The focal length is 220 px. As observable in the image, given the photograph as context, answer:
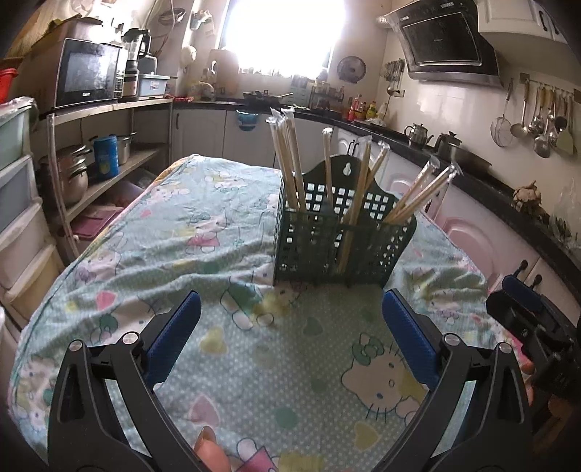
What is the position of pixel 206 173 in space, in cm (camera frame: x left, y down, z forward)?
(22.7, -15.8, 56.4)

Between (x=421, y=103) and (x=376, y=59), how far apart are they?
3.022ft

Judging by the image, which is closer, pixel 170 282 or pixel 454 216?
pixel 170 282

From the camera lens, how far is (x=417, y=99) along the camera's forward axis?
1340 millimetres

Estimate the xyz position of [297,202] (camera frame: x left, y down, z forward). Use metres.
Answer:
(-0.010, -0.036, 0.281)

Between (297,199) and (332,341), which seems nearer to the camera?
(332,341)

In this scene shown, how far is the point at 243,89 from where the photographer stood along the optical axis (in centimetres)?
180.6

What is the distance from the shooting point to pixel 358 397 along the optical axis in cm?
16.9

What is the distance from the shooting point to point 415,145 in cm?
105.0

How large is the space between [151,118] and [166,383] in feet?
5.98

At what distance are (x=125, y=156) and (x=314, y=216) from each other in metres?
1.25

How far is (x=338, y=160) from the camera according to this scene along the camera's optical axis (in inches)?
11.23

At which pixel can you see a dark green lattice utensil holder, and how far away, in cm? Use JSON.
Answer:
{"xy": [341, 236], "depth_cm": 26.7}

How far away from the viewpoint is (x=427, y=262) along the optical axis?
39.5 centimetres

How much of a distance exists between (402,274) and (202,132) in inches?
64.86

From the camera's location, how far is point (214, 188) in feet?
1.66

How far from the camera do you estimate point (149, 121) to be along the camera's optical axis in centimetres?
132.9

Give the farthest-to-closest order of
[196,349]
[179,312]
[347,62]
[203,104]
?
[347,62], [203,104], [196,349], [179,312]
